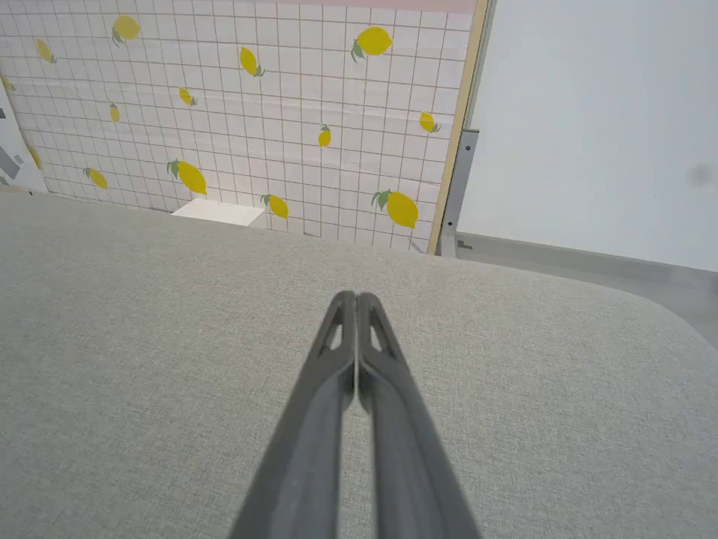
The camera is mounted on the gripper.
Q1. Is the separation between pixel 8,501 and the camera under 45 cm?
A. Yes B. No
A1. A.

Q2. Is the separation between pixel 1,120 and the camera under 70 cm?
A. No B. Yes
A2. A.

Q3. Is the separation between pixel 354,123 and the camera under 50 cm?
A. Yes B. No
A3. B.

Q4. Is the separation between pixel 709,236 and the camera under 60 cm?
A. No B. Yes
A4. A.

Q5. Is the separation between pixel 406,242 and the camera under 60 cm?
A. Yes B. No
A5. B.

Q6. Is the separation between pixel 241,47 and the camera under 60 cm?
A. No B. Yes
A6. A.

